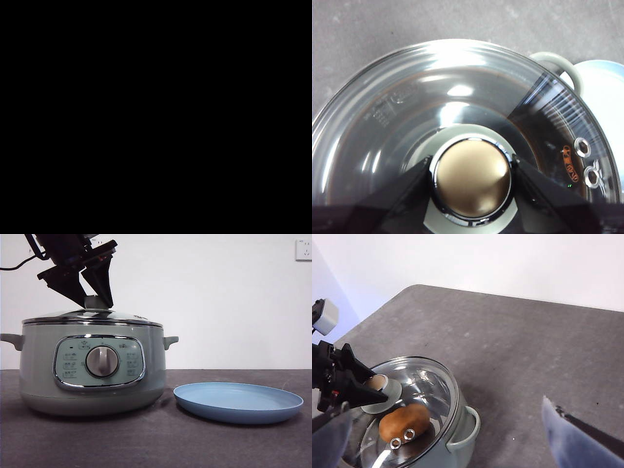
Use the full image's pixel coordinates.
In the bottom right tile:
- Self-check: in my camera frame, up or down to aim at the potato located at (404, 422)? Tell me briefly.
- Move down in the image.
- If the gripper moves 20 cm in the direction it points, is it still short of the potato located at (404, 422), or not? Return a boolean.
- true
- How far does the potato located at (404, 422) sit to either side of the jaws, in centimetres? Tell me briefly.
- Should be 7.5 cm left.
